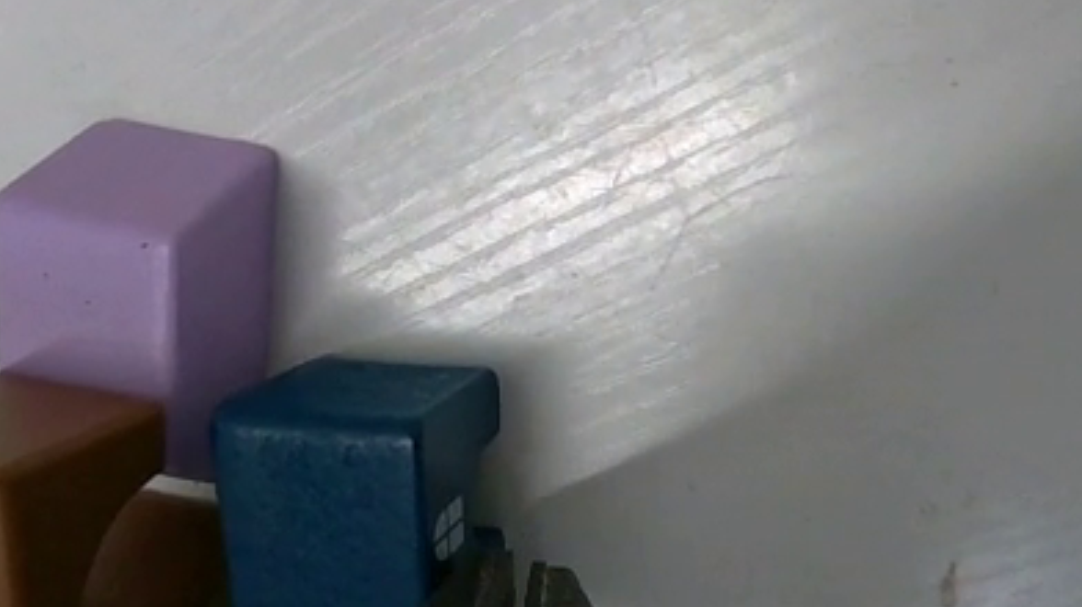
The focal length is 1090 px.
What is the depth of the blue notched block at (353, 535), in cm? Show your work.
Actual size ≈ 3.2 cm
Endpoints: (228, 552), (466, 521)
Size in pixels = √((466 - 228)² + (552 - 521)²) = 240 px
Distance = focal length · actual size / size in pixels = 1090 · 3.2 / 240 = 14.5 cm
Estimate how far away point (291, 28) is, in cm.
15.0
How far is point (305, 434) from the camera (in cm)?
13.5
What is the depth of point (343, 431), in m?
0.134
